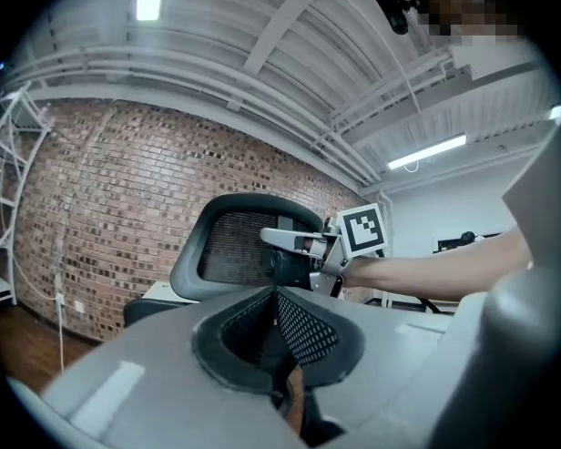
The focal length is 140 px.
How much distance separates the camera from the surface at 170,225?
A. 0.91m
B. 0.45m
A
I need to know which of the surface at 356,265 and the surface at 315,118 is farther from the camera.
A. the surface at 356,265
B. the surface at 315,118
B
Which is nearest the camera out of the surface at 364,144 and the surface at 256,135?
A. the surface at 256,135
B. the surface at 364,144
A
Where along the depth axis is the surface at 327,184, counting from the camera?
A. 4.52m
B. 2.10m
B
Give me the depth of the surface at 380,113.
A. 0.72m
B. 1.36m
B
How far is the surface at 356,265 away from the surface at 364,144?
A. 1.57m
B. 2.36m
B
